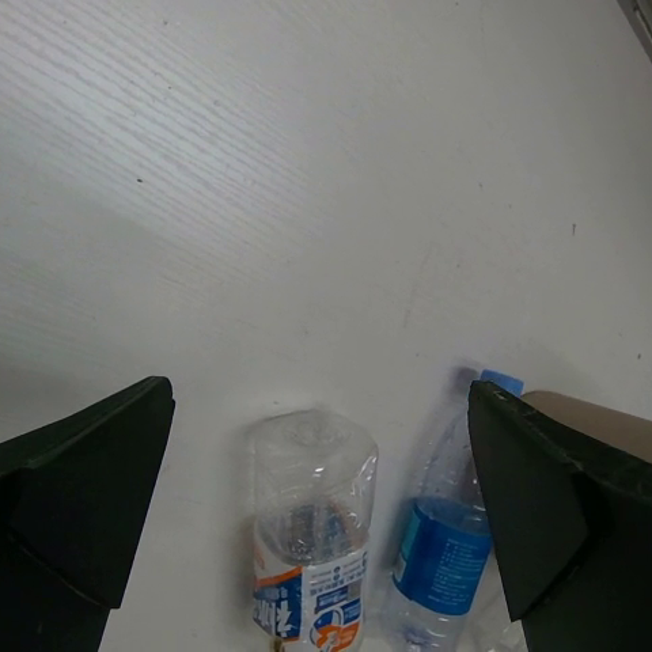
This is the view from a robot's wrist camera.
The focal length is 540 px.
Laterally, the blue-labelled bottle at (444, 550) lies away from the gripper tips by 8.3 cm right.
Ignoring sideways offset, the blue-labelled bottle at (444, 550) is ahead of the fingertips along the approach axis by 3.9 cm.
